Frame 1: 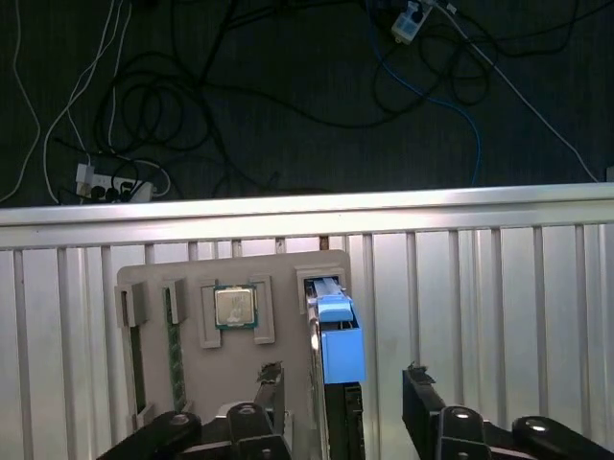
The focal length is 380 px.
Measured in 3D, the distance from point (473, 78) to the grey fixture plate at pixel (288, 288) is 1.109 meters.
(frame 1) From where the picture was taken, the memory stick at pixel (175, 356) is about 0.319 meters away.
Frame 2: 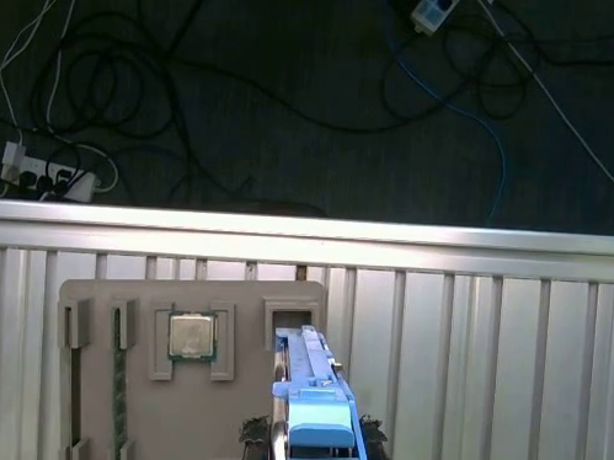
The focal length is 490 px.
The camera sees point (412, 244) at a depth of 0.397 meters.
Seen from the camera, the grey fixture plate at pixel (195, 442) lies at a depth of 0.366 meters.
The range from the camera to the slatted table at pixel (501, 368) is 0.397 meters.
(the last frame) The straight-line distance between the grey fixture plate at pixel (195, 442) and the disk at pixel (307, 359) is 0.233 meters.
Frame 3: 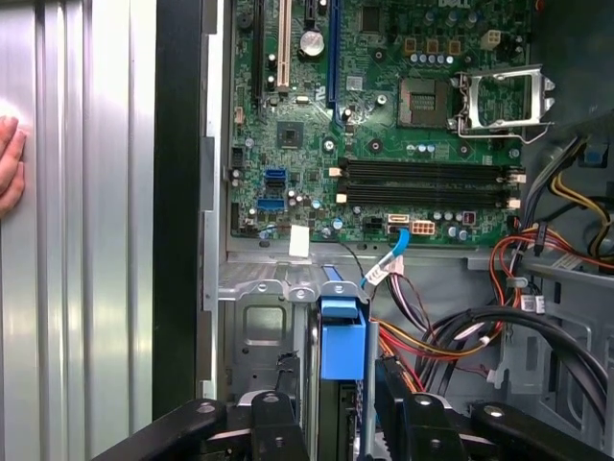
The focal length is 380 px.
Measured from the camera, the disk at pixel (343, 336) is 0.182 meters away.
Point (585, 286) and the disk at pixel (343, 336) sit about 0.178 meters from each other.
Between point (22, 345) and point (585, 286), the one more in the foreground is point (585, 286).
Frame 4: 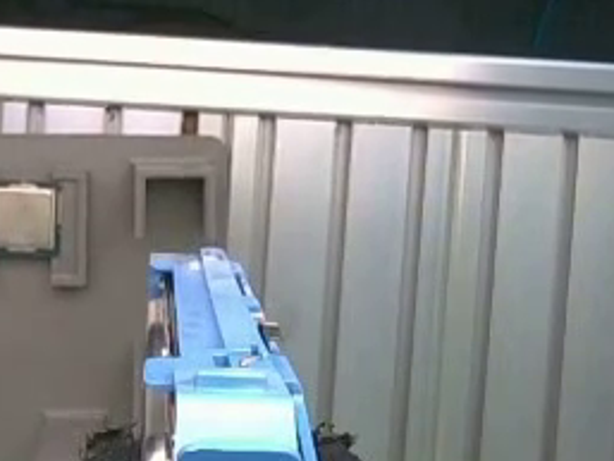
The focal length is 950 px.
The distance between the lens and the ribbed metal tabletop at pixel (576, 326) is 0.534 meters.
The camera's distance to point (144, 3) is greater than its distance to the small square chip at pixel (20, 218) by 0.819 meters.
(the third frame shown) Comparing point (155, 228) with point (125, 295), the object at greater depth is point (125, 295).
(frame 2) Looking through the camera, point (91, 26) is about 1.208 meters away.
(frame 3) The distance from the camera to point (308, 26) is 0.309 meters.
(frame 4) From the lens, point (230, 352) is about 0.159 meters away.
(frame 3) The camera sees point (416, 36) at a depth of 0.315 meters.
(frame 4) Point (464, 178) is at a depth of 0.513 meters.
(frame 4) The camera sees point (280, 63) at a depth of 0.488 meters.
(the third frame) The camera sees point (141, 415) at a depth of 0.340 meters.
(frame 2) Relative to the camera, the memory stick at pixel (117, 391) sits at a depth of 0.347 meters.
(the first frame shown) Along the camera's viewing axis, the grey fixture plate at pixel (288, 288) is 0.337 meters out.
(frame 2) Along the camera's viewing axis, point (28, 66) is 1.198 meters out.
